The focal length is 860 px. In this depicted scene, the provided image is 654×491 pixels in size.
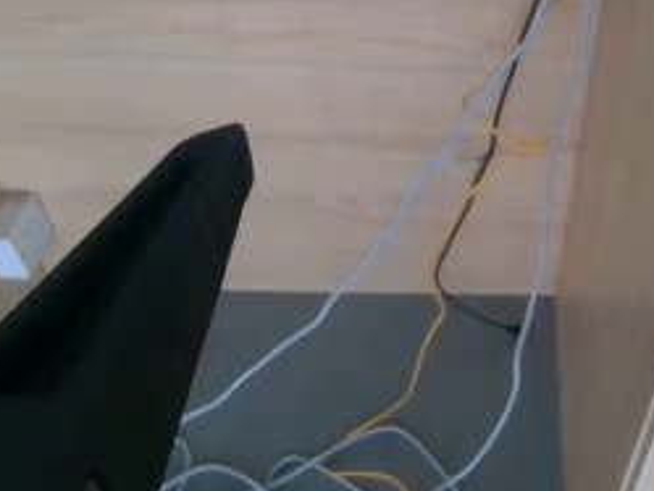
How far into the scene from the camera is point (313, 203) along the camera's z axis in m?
1.193

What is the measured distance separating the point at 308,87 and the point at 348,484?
0.498 metres

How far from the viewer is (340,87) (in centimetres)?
103.3

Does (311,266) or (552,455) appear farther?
(311,266)

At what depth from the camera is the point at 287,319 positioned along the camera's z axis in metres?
1.319

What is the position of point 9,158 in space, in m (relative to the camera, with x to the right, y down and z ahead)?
(-0.379, -0.108, 1.214)

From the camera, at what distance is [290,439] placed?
3.977 ft

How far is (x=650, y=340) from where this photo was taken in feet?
1.992

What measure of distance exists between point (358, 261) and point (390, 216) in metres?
0.108

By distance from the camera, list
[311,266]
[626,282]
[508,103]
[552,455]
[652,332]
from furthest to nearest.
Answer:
[311,266] > [552,455] > [508,103] > [626,282] > [652,332]

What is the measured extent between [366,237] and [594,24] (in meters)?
0.465

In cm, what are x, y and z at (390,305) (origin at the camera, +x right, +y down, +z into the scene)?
(9.6, 9.1, 130.5)

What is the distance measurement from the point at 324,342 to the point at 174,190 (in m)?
1.183

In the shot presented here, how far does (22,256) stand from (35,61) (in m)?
0.270

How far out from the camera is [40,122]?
3.785 feet

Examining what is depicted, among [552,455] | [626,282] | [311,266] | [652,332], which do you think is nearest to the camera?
[652,332]

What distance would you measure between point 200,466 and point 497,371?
39.8 centimetres

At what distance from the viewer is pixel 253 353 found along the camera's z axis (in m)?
1.299

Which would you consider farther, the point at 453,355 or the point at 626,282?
the point at 453,355

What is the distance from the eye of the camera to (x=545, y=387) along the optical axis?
1.194 m

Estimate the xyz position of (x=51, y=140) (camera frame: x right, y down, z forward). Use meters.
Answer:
(-0.322, -0.127, 1.176)

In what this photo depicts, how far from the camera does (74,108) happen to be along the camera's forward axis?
3.701 ft

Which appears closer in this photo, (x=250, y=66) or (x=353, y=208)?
(x=250, y=66)
